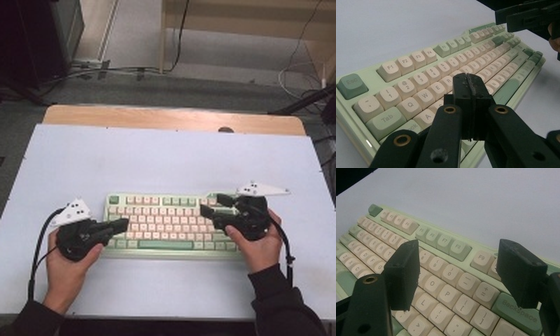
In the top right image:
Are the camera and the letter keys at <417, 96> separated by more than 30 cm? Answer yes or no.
No.

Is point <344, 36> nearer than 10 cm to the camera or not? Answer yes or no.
No.

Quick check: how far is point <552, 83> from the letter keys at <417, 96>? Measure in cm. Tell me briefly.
From point <552, 83> to the letter keys at <417, 96> it is 29 cm.

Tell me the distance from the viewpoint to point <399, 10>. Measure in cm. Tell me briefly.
In camera coordinates, point <399, 10> has a depth of 34 cm.

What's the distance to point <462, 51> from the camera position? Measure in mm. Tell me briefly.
Seen from the camera, point <462, 51> lies at a depth of 234 mm.

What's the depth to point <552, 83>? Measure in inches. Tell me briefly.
Measured from the camera, point <552, 83> is 12 in away.

